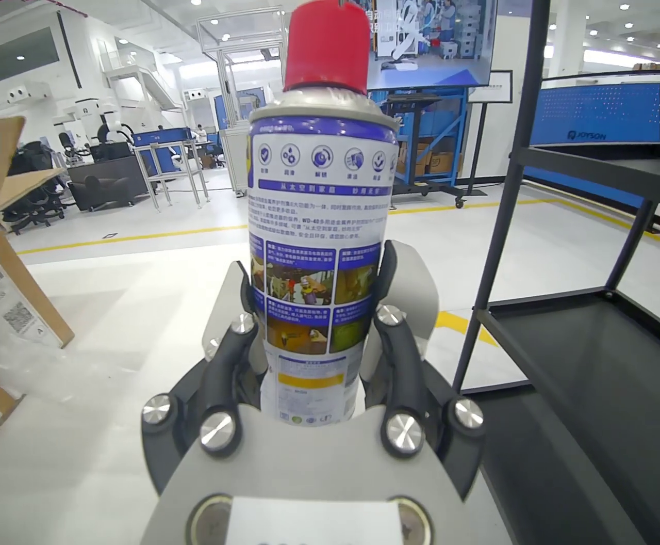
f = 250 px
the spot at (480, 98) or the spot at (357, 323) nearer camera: The spot at (357, 323).
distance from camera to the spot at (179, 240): 7 ft.
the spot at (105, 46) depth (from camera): 13 ft.
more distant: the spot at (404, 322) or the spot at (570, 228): The spot at (570, 228).
